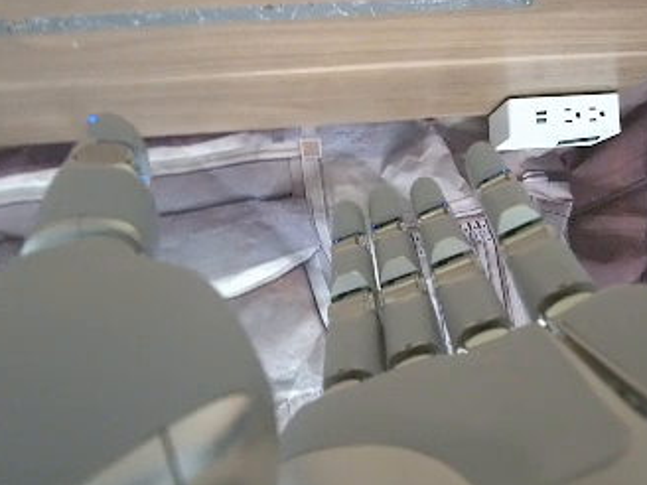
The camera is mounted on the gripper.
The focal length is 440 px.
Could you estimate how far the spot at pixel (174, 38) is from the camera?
Approximately 348 mm
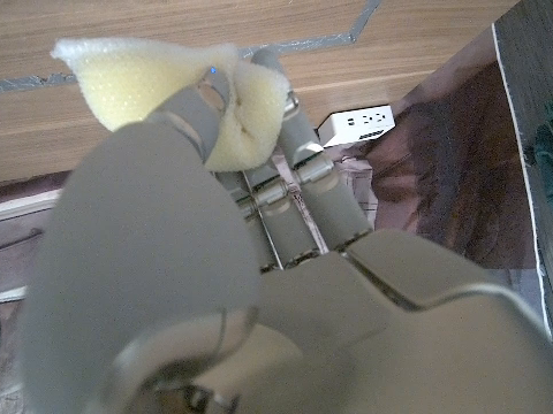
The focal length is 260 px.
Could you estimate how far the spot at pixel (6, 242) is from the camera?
Approximately 451 mm
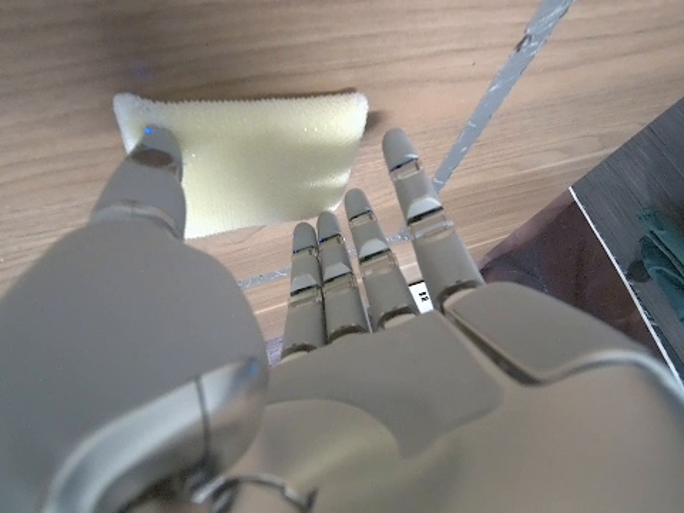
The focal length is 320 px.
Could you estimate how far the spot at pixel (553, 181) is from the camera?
Approximately 350 mm
